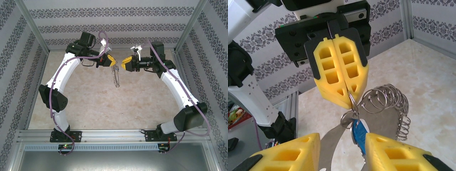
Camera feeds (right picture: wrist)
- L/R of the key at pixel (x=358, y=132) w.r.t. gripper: right
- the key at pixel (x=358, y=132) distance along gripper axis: 0.031 m
